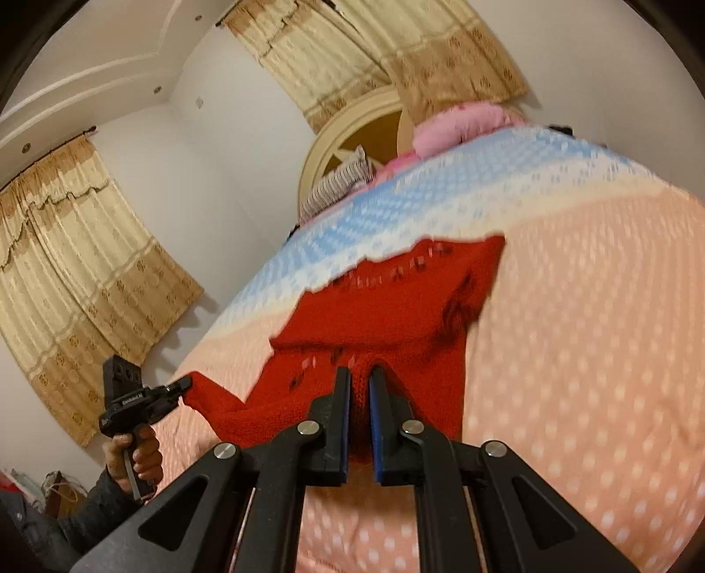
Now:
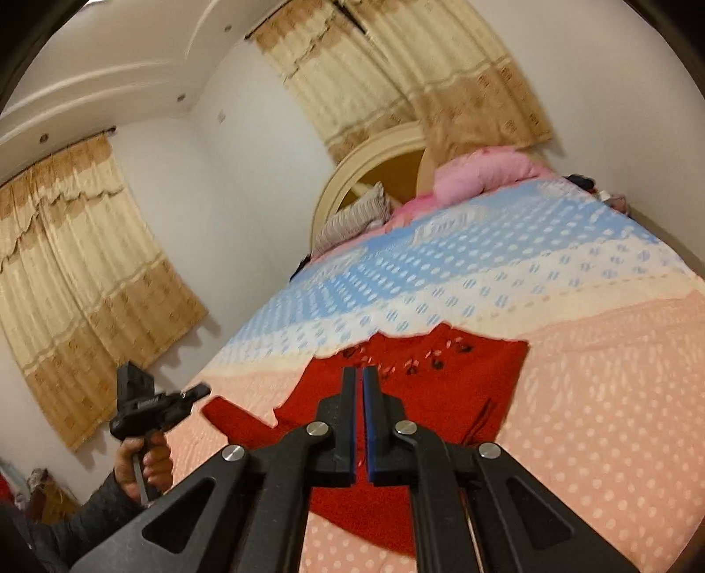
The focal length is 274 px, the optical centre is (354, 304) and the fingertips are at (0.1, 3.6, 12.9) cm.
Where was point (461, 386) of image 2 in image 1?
[443, 278]
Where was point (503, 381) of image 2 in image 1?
[483, 269]
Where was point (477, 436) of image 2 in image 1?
[463, 305]
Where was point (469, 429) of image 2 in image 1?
[453, 297]
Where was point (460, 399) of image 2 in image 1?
[442, 287]
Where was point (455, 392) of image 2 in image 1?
[438, 283]
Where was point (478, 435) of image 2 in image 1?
[463, 304]
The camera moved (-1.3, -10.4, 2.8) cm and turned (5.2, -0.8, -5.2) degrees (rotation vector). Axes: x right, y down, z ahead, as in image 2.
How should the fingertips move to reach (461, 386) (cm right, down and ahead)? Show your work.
In image 1: (443, 278)
Lens distortion: too large to triangulate
Depth by eye: about 33.9 cm
Right of the camera: about 14.5 cm
Down from the camera: about 11.2 cm
From the fingertips = (right, down, depth) - fingertips = (14.5, 11.2, 33.9) - (0.1, 3.6, 12.9) = (14.4, 7.6, 21.0) cm
Between the fingers? no
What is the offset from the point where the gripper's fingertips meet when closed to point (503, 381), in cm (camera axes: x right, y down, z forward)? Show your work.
In image 1: (483, 269)
Lens distortion: too large to triangulate
Depth by eye: about 29.7 cm
Right of the camera: about 18.7 cm
Down from the camera: about 9.8 cm
From the fingertips = (right, down, depth) - fingertips = (18.7, 9.8, 29.7) - (0.1, 3.6, 12.9) = (18.6, 6.2, 16.8) cm
Between the fingers? no
